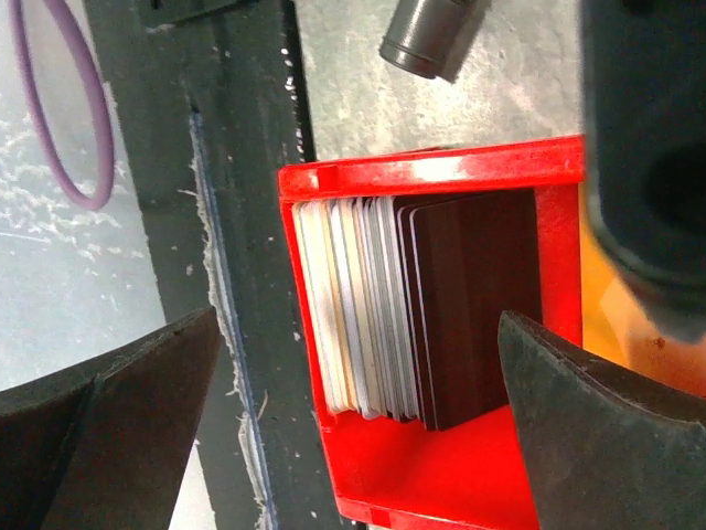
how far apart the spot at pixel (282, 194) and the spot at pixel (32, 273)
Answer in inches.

12.3 in

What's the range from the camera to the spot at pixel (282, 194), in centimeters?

Somewhere near 14.7 cm.

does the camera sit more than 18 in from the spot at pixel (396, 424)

no

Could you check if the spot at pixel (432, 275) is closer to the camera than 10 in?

yes

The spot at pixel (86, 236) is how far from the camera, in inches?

I'd estimate 12.7 in.

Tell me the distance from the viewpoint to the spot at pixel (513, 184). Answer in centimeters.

Its depth is about 11.1 cm.

